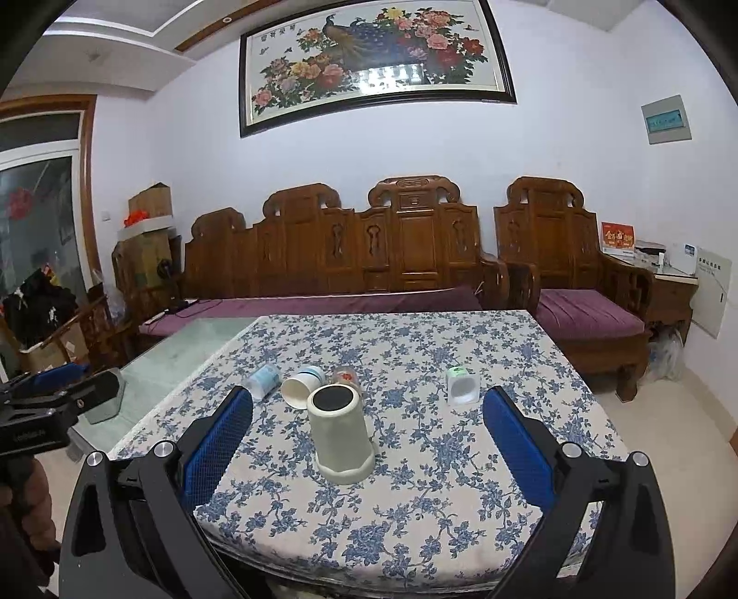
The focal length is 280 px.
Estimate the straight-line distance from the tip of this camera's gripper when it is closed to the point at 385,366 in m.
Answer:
0.54

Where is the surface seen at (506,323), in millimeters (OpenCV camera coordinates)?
(429, 40, 804)

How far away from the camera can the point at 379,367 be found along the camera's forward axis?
660mm

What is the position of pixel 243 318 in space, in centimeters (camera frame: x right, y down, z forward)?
(-50.1, 3.2, 107.3)

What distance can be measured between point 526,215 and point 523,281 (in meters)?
0.62

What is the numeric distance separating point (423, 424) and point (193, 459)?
1.491ft

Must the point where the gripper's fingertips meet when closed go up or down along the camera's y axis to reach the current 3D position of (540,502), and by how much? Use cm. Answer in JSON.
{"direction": "down", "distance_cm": 1.9}

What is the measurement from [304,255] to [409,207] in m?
0.69

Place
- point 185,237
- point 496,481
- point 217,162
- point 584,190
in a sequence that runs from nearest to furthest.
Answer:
point 496,481, point 584,190, point 217,162, point 185,237

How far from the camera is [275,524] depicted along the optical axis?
0.29 m

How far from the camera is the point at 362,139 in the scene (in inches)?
58.07

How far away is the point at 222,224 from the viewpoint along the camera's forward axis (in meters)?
1.80

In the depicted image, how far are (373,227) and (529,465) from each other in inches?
63.25

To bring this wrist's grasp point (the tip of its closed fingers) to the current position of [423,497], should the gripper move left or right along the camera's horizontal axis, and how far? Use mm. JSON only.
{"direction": "right", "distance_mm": 76}

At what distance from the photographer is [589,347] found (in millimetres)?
885

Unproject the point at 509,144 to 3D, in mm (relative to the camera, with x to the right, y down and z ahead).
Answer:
(831, -973, 1301)

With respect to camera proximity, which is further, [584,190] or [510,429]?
[584,190]

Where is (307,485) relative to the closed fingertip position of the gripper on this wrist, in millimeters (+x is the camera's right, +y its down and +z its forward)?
(-89, 222, 228)

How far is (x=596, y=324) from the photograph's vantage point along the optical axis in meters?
0.88

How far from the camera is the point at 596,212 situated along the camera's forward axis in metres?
1.27

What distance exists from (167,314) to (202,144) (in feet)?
4.36

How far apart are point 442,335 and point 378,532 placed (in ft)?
1.92

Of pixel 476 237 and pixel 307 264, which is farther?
pixel 307 264

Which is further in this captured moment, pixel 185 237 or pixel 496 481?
pixel 185 237

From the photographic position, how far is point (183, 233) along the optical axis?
1934 millimetres

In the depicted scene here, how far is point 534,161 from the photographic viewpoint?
1295mm

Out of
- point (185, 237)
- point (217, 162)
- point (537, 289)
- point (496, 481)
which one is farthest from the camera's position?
point (185, 237)
